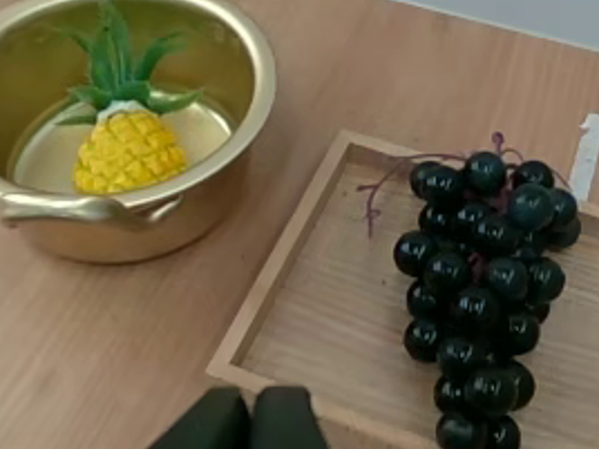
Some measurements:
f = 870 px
camera range to point (499, 121): 0.50 m
depth to point (463, 403): 0.36 m
point (530, 25) z-depth: 0.55 m
measured distance point (200, 389) to point (463, 403): 0.12 m
distance from camera to point (200, 389): 0.40 m
estimated depth of point (340, 282): 0.43 m
measured depth of point (345, 224): 0.45 m
spatial distance point (340, 282) to point (573, 255): 0.12 m
